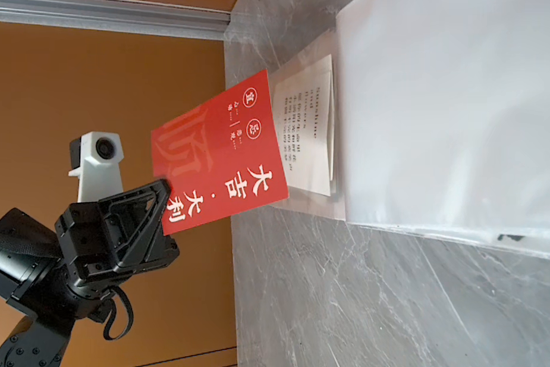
A curtain drawn across the picture starting from the right side would cover which first, the red card at (x=218, y=162) or the white card at (x=301, y=95)?
The white card.

With x increasing rightward in the image, would sorting the list [the white card at (x=301, y=95), the red card at (x=218, y=162)] by ascending x leave it unchanged?
No.

In top-left-origin pixel coordinates, is the y of the red card at (x=218, y=162) minus the y of the white card at (x=301, y=95) negative or positive?
Positive.

